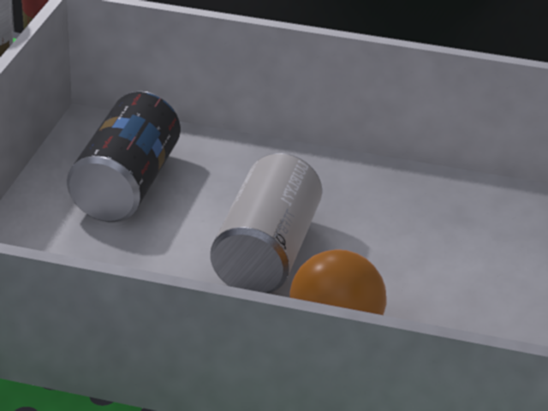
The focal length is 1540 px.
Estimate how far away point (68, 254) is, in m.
1.290
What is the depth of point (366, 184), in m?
1.391
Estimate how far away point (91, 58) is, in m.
1.456
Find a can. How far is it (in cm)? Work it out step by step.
Location: (124, 157)
Edges: (93, 135), (155, 177)
Apparent span = √((155 − 93)² + (177 − 135)²) = 75 px
True span ≈ 6.4 cm
Distance from the camera = focal length × true span / apparent span = 1540 × 6.4 / 75 = 131.4 cm
